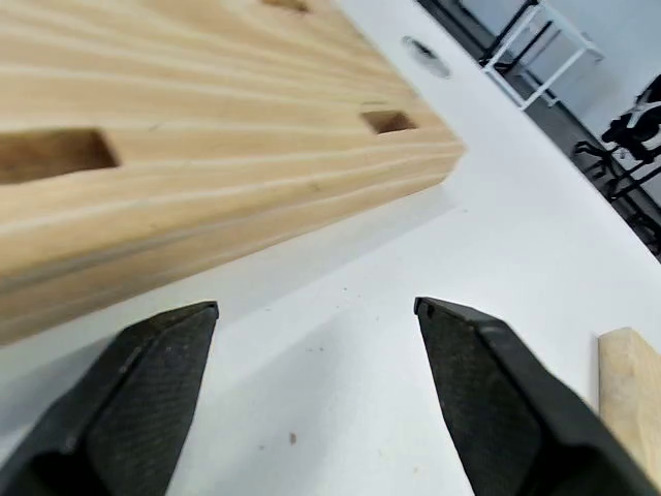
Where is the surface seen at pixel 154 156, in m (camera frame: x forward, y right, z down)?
(0.085, -0.046, -0.032)

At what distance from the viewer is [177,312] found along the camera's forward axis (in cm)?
7.9

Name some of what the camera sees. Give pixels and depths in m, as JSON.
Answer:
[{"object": "seat board", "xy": [186, 155], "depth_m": 0.091}]

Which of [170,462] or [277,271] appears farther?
[277,271]

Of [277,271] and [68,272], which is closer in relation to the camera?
[68,272]

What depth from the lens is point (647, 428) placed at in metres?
0.149

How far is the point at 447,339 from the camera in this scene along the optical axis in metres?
0.082

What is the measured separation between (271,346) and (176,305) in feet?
0.112

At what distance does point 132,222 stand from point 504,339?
0.287 feet

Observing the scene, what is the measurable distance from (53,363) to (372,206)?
0.145 meters

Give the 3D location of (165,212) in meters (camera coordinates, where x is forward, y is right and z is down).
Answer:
(0.079, -0.040, -0.016)

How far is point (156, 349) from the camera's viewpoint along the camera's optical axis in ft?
0.218

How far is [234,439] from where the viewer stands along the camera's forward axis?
0.092m

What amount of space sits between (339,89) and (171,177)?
0.376 ft

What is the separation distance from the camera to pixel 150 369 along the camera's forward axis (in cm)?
6.4

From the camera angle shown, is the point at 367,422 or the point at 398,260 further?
the point at 398,260

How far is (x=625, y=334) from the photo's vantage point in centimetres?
19.4

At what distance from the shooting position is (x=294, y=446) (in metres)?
0.097
